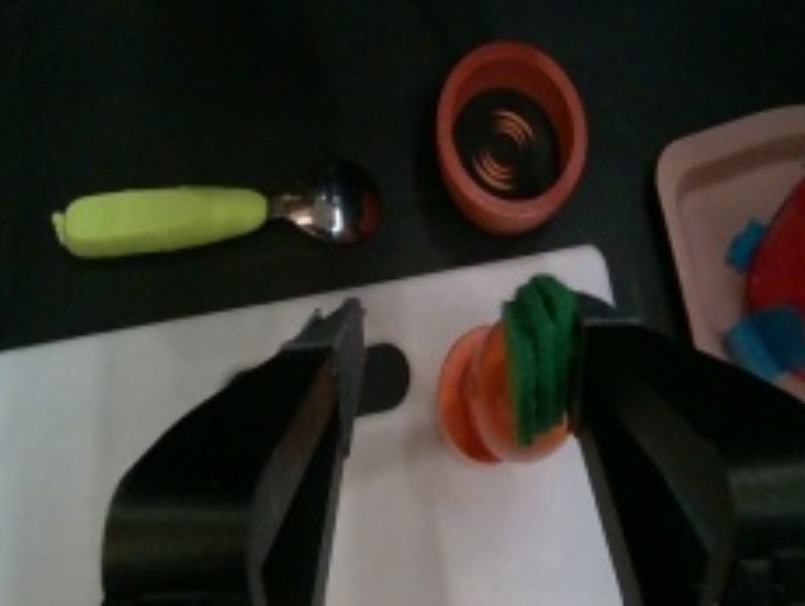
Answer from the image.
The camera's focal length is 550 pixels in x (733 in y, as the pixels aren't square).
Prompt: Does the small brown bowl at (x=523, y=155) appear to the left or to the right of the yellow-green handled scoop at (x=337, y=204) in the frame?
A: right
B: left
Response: A

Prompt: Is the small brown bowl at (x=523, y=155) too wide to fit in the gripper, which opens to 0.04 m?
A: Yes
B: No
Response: A

